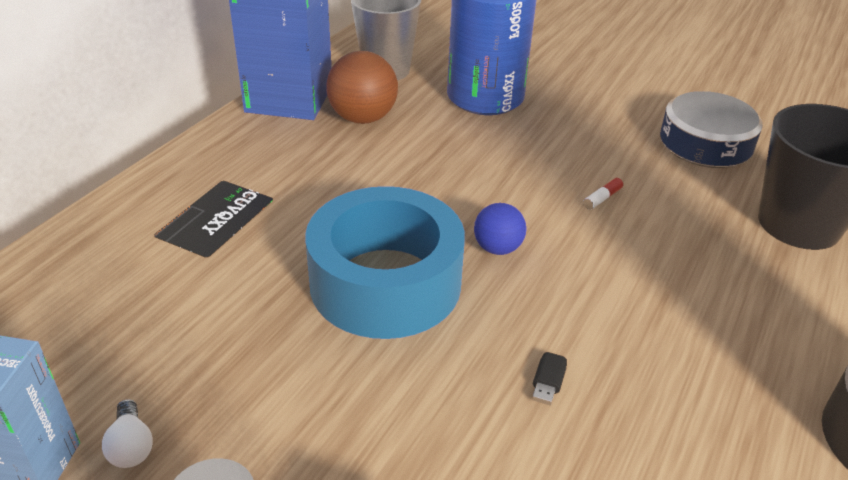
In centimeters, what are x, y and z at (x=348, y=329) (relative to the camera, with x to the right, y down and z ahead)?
(-5.2, 6.1, 53.7)

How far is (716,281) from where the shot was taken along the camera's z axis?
590 millimetres

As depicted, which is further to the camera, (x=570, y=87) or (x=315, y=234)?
(x=570, y=87)

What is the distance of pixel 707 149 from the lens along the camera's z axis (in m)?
0.692

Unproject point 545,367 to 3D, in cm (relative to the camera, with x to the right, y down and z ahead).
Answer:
(7.8, 8.2, 50.7)

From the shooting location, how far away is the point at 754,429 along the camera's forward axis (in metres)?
0.486

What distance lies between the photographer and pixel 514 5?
0.693 metres

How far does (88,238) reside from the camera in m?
0.609

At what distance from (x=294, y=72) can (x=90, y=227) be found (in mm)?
227

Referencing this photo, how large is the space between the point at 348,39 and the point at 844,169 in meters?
0.535

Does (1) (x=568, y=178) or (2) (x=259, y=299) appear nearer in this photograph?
(2) (x=259, y=299)

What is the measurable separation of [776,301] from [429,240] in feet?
0.844

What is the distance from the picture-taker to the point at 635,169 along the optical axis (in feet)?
2.302

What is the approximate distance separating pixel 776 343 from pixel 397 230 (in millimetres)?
279

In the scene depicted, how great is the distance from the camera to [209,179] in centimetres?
67.3

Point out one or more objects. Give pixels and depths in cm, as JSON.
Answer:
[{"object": "cup", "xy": [388, 30], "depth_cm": 76.9}, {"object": "battery", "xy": [603, 193], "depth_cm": 65.6}]

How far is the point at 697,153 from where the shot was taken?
0.698 metres
